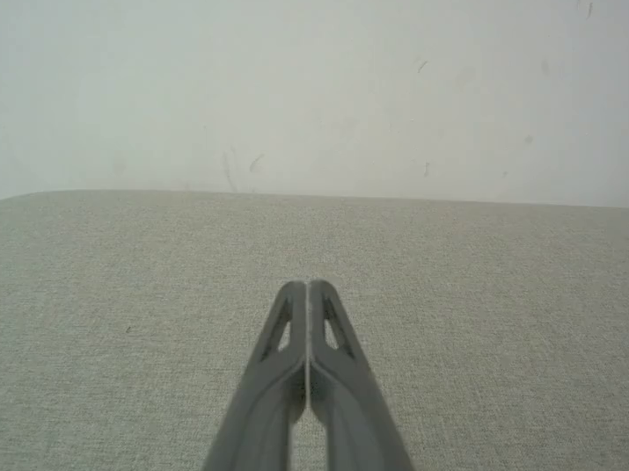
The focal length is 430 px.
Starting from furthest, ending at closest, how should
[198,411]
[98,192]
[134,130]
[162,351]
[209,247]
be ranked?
[134,130] → [98,192] → [209,247] → [162,351] → [198,411]

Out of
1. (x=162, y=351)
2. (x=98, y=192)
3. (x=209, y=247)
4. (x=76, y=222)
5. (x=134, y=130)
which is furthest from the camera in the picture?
(x=134, y=130)

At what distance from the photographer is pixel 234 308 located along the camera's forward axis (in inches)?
11.27

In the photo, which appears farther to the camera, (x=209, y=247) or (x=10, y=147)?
(x=10, y=147)

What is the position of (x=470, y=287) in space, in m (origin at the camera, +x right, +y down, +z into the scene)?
(0.110, 0.037, 0.307)

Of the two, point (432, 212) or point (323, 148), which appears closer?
point (432, 212)

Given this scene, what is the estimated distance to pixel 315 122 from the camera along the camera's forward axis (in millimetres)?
558

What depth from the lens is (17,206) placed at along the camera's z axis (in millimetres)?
469

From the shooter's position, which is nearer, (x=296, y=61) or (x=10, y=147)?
(x=296, y=61)

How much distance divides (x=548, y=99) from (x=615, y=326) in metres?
0.36

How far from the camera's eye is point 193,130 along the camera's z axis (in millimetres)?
567

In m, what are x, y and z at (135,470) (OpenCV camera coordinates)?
(-0.081, 0.107, 0.198)

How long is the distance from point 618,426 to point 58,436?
0.907ft

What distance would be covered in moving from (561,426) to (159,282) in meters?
0.26

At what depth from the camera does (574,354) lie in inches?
9.93

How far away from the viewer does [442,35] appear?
496mm

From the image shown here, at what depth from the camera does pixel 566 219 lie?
0.41 metres

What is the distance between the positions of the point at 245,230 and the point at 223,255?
0.153ft

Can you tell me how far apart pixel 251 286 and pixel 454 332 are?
0.458ft

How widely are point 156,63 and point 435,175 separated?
1.267 feet

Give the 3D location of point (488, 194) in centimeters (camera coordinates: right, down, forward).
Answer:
(24.7, -5.8, 61.2)

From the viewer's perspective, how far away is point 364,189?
61.1 cm

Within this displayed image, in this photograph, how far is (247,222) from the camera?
401 millimetres
